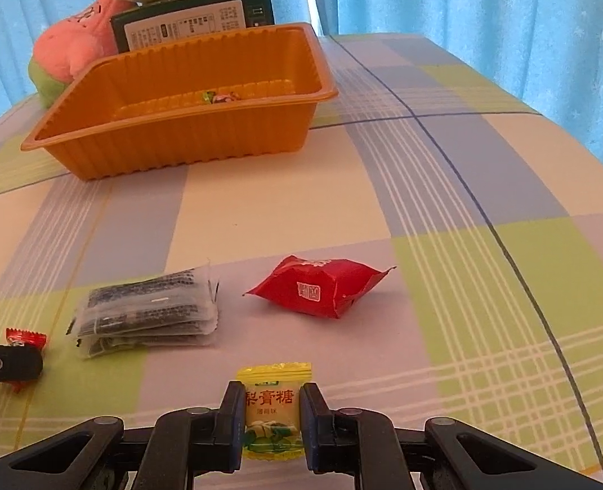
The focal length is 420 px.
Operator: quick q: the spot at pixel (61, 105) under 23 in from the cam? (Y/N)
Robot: Y.
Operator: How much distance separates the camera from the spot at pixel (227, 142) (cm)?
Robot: 33.9
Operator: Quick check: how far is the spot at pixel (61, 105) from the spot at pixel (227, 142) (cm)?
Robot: 18.8
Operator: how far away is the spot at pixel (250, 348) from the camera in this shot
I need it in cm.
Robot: 20.8
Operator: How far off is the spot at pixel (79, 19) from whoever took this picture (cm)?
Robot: 52.5
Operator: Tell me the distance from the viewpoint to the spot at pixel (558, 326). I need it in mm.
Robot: 201
